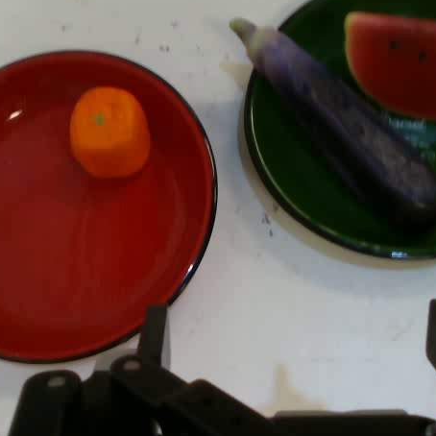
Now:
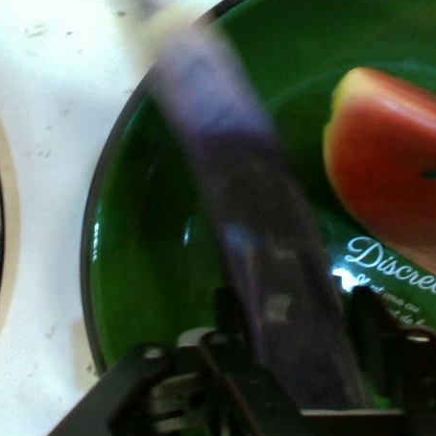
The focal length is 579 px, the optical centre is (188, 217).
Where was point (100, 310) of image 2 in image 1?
[268, 168]
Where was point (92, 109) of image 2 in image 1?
[226, 102]
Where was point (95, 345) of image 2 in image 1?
[270, 184]
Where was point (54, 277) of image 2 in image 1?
[232, 183]
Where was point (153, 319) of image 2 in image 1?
[291, 179]
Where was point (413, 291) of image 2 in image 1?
[413, 130]
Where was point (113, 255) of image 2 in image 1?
[264, 147]
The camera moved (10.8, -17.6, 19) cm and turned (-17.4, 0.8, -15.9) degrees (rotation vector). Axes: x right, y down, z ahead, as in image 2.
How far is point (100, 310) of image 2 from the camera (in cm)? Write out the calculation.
Same point in image 1: (268, 168)
Lens distortion: small
With the camera's turn undone = (268, 168) rotated by (17.4, -0.8, 15.9) degrees = (302, 8)
Parallax in y = 8 - 310 = -302 px
Pixels from centre = 8 - 217 = -209 px
Depth = (focal length × move down - pixels from centre × move ahead) / parallax = (579 × (-17.6) - (-209) × 19) / (-302) = (-10190.4 - (-3971)) / (-302) = -6219.4 / (-302) = 20.6 cm
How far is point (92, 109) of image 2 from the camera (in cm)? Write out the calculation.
Same point in image 1: (226, 102)
Lens distortion: small
With the camera's turn undone = (226, 102) rotated by (17.4, -0.8, 15.9) degrees = (281, -80)
Parallax in x = 281 - 92 = 189 px
Pixels from centre = 281 - 188 = 93 px
Depth = (focal length × move right - pixels from centre × move ahead) / parallax = (579 × 10.8 - 93 × 19) / 189 = (6253.2 - 1767) / 189 = 4486.2 / 189 = 23.7 cm
